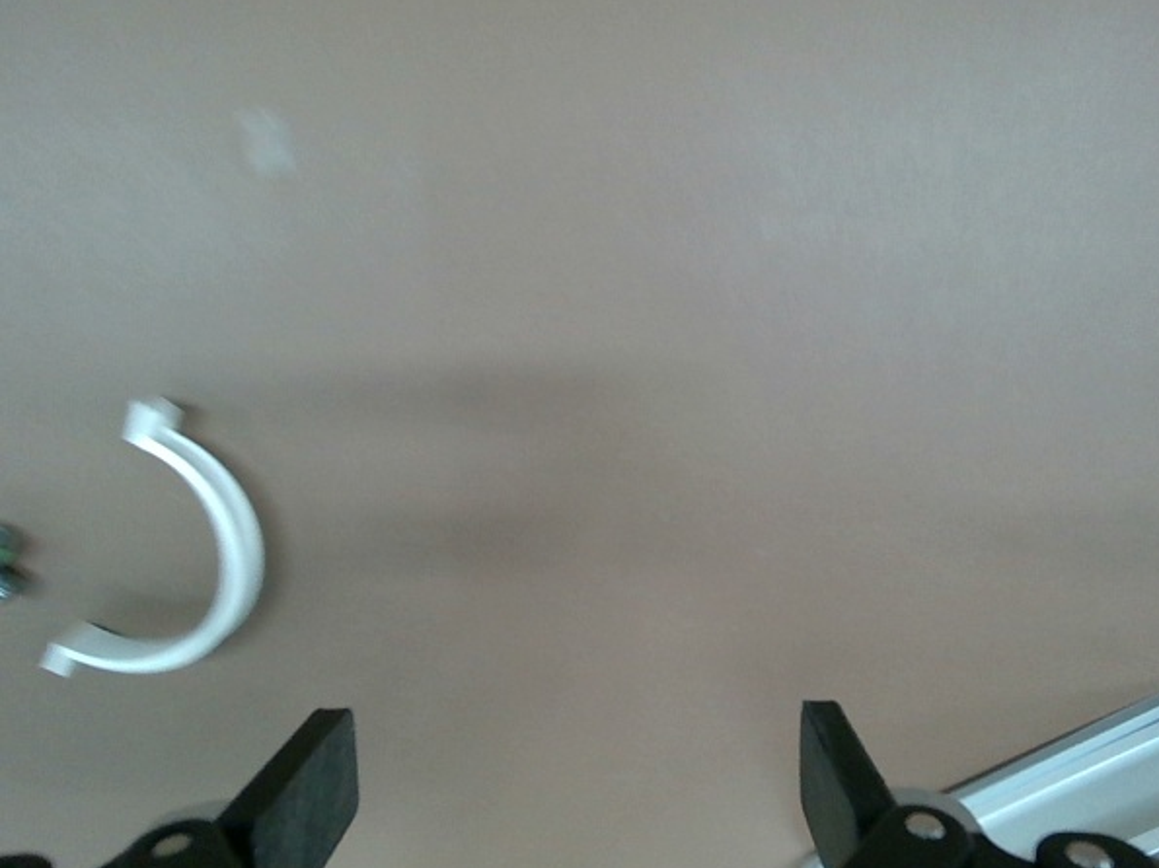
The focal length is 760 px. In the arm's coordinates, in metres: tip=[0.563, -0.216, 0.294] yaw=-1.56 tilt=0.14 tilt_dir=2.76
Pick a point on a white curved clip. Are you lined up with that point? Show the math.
White curved clip: at (152, 419)
Going straight down, the gripper lands at: (637, 435)
Gap right in the picture ≈ -0.292 m
Gap up in the picture ≈ 0.015 m
Picture right, in the arm's axes = (cos(yaw), sin(yaw)) = (cos(-1.56), sin(-1.56)) = (0.011, -1.000)
Picture up, in the arm's axes = (-sin(yaw), cos(yaw)) = (1.000, 0.011)
Move = gap right × picture right + gap up × picture up = -0.292 × (0.011, -1.000) + 0.015 × (1.000, 0.011) = (0.012, 0.292) m
Goal = tip + move = (0.563, -0.216) + (0.012, 0.292) = (0.575, 0.076) m
Distance to move = √(0.012² + 0.292²) = 0.292 m
Lined up (within 0.02 m)? 0.292 ≥ 0.02, so no
